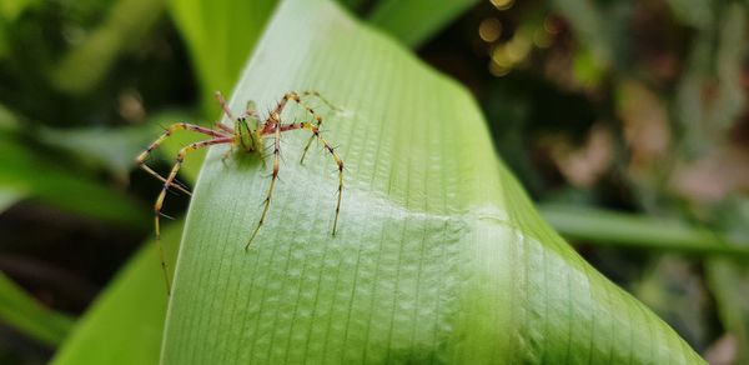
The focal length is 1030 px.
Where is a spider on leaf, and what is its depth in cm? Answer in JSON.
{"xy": [246, 144], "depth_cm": 15.9}
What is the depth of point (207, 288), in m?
0.130
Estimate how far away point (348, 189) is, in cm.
13.3
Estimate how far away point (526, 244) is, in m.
0.128
